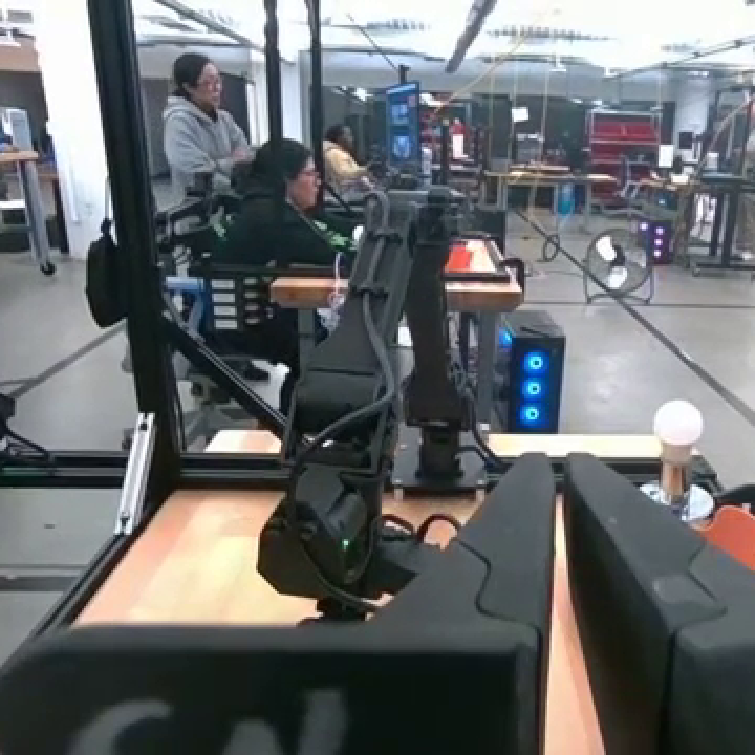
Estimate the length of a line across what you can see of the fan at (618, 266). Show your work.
Physical size ≈ 56.0 cm
Edge pixels: (618, 229), (618, 298)
Apparent size = 298 − 229 = 69 px
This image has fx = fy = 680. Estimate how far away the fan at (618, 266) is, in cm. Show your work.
Depth = focal length × physical size / apparent size = 680 × 56.0 / 69 = 551.9 cm
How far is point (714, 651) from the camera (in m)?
0.053
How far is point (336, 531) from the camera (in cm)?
45.3
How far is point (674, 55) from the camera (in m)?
4.918
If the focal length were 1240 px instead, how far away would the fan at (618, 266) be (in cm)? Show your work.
Depth = focal length × physical size / apparent size = 1240 × 56.0 / 69 = 1006.4 cm
